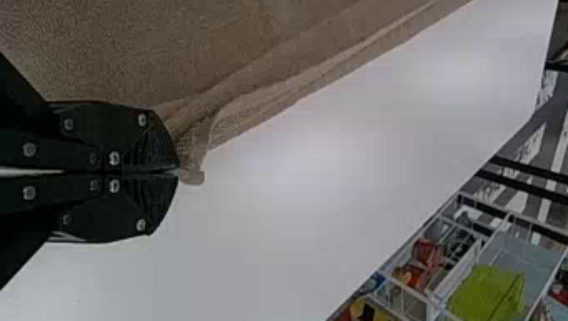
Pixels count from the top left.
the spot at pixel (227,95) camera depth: 30 centimetres
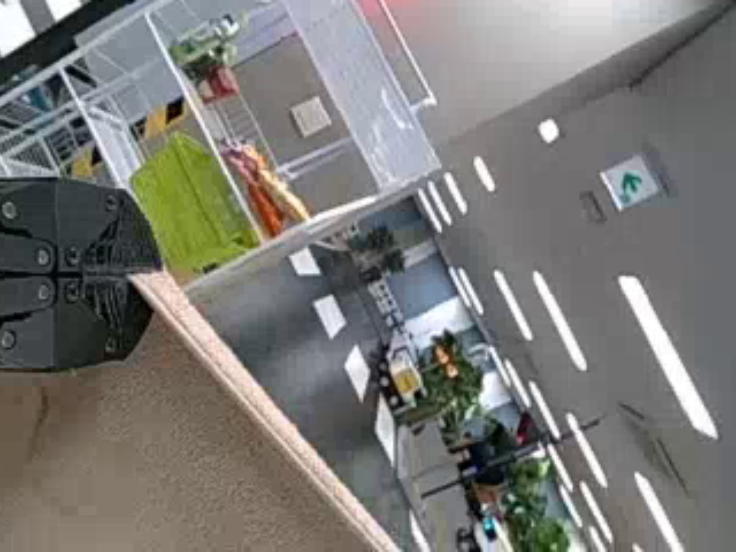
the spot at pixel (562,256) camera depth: 508 centimetres
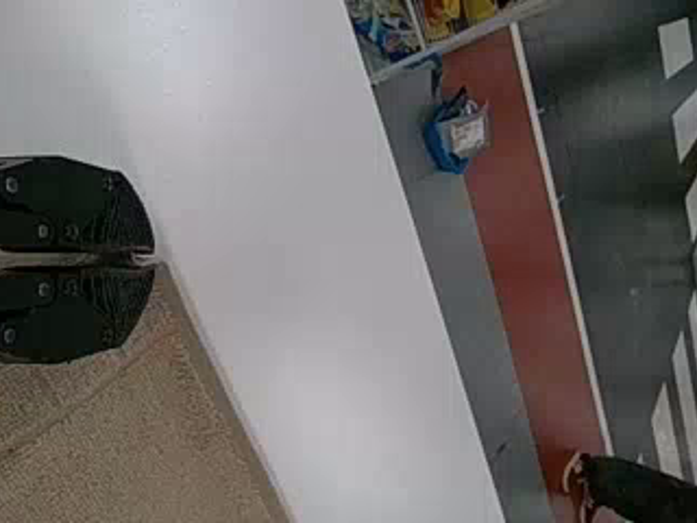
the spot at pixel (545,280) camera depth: 261 centimetres
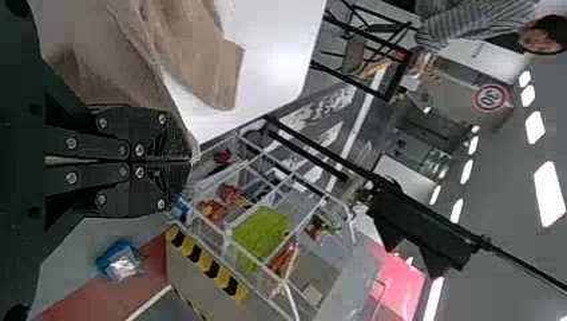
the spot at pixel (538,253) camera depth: 286 centimetres
